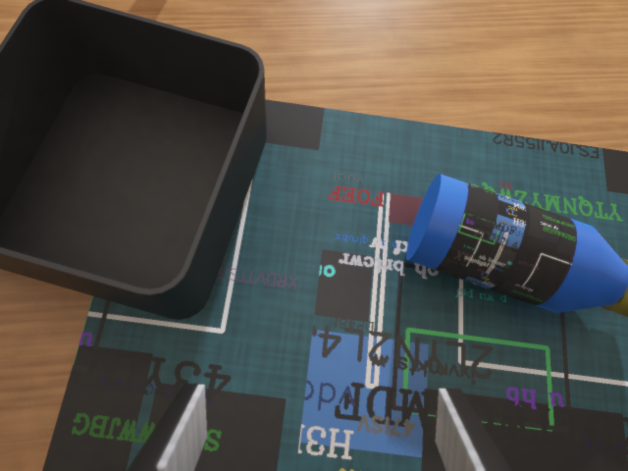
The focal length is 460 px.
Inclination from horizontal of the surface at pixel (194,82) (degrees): 90°
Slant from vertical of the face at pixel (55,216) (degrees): 90°
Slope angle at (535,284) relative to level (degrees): 58°
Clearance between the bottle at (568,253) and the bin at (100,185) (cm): 10.4 centimeters
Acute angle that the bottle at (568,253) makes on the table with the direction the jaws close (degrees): 18°
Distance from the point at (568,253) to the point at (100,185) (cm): 26.7 centimeters
